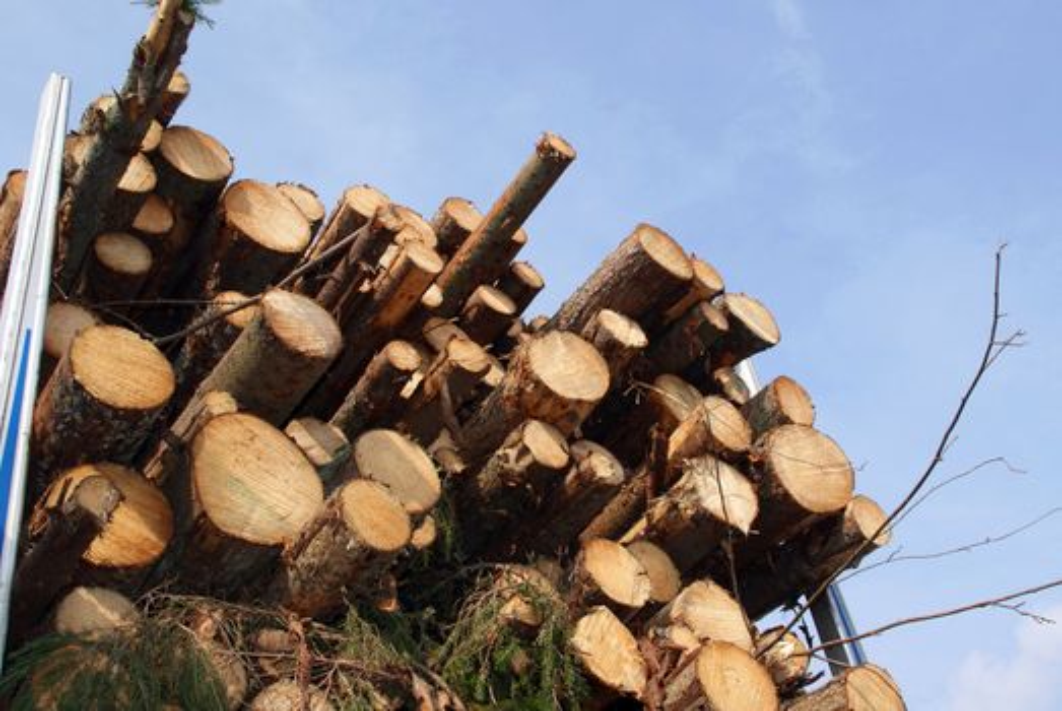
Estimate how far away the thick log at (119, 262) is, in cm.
462.1
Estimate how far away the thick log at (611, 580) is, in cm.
433.2
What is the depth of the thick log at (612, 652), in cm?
409.4
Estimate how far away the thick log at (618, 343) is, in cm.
496.5
